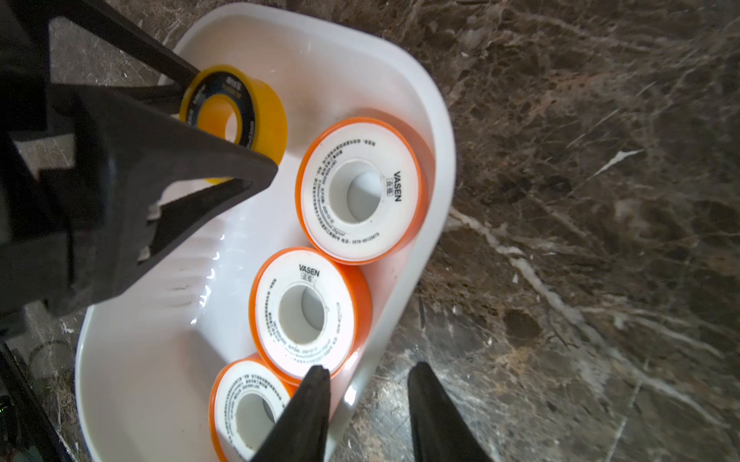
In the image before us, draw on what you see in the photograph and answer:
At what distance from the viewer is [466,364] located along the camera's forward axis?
13.8 cm

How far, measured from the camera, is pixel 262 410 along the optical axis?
17.2 centimetres

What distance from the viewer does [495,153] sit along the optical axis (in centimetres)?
13.7

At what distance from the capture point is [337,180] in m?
0.143

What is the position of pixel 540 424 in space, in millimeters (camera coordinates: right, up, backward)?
(83, -88, -125)

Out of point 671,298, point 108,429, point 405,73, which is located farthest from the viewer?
point 108,429

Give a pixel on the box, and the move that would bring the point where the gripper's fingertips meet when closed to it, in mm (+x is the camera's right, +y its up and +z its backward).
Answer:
(442,168), offset (22, 68, 15)

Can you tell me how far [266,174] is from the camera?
130 mm

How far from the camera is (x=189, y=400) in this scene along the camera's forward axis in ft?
0.623

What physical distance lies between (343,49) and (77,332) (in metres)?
0.407

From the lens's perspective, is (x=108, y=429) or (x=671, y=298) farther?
(x=108, y=429)

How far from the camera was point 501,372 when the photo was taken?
13.2 cm

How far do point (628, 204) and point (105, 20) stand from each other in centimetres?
22.5

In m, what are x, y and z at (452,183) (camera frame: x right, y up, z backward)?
(0.026, 0.013, -0.080)

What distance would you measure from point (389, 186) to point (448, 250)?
4.7 centimetres

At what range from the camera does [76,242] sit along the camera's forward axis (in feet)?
0.219

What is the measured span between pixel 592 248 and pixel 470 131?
79 millimetres

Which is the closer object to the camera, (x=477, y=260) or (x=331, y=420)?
(x=331, y=420)
